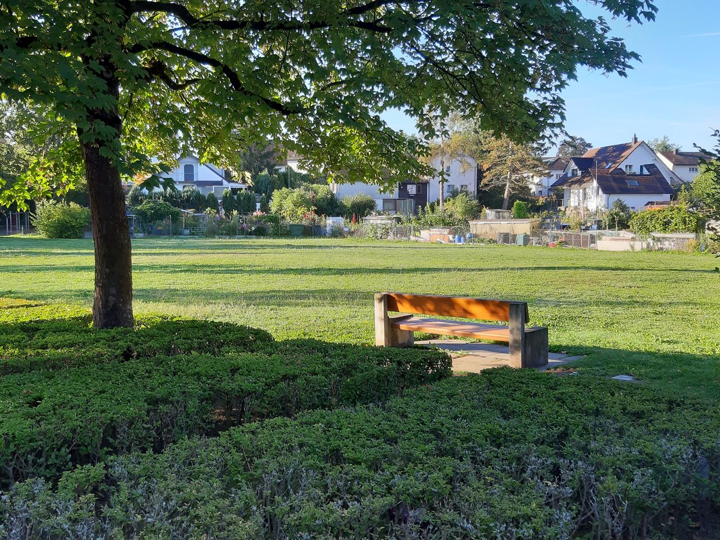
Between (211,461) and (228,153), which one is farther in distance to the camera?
(228,153)

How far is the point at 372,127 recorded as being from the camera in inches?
286

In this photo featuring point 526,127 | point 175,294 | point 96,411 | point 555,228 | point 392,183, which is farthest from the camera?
point 555,228

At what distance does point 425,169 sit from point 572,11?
2.68 meters

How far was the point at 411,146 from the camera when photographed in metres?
8.25

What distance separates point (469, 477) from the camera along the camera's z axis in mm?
3053

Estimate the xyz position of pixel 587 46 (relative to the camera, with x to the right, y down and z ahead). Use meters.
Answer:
(2.09, -2.06, 6.08)

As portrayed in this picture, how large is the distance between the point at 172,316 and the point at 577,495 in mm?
6666

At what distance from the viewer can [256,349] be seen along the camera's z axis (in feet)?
20.6

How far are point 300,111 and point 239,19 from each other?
1.29 m

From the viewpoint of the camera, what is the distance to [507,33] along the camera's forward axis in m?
6.45

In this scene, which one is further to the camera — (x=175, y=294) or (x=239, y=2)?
(x=175, y=294)

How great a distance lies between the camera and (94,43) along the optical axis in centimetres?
601

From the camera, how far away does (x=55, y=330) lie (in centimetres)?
728

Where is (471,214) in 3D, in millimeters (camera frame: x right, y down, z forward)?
(9810, -4896, 57525)

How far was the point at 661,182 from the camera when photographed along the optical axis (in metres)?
64.3

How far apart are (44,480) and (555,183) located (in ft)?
269

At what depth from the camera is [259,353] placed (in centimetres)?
588

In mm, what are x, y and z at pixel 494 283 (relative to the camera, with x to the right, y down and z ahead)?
(3617, 359, 17678)

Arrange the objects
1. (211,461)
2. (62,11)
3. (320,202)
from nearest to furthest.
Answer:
(211,461) → (62,11) → (320,202)

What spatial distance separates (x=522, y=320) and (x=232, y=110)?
13.2 ft

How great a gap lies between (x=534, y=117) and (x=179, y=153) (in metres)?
5.19

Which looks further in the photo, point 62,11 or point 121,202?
point 121,202
